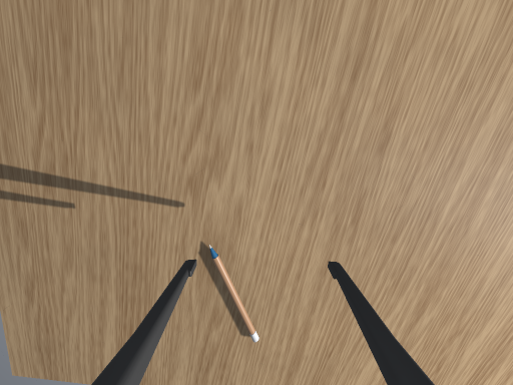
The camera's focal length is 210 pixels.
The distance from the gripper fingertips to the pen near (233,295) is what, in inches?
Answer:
About 3.6 in.
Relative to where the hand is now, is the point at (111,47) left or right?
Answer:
Left.
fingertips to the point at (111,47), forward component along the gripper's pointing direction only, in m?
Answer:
About 0.054 m.
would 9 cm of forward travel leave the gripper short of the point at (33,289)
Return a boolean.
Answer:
False
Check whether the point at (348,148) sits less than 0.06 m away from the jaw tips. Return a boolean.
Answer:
False
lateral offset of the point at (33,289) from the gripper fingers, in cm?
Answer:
Left 24.7 cm.
